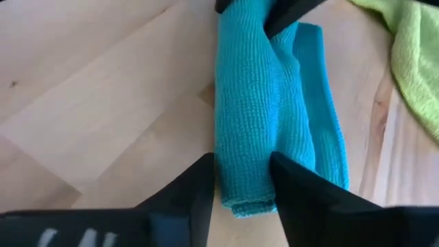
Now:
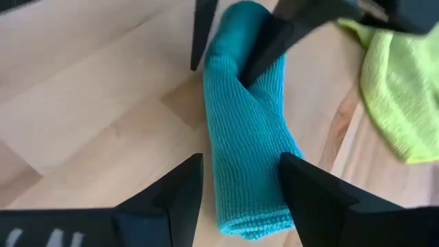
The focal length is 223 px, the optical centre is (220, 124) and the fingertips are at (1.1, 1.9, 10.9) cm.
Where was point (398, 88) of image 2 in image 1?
[429, 73]
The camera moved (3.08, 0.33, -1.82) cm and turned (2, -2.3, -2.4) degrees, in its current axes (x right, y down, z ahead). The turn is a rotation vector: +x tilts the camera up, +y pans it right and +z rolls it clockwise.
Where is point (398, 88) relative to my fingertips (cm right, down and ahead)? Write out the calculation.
Same point in image 1: (429, 73)
Lens distortion: small
Without the rotation = (429, 73) rotated by (-2, 2.3, 2.4) degrees = (447, 89)
Disparity in x = 447 - 398 = 49 px
Pixels from centre = 447 - 220 = 227 px
Depth = (focal length × move right - pixels from centre × move ahead) / disparity = (223 × 3.08 - 227 × (-1.82)) / 49 = (686.84 - (-413.14)) / 49 = 1099.98 / 49 = 22.4 cm
Right of the camera ≈ 18.1 cm
Down from the camera ≈ -3.7 cm
Offset = (right, down, depth) - fingertips = (18.1, -3.7, 22.4) - (1.1, 1.9, 10.9) = (17.0, -5.6, 11.5) cm
Between the fingers? no
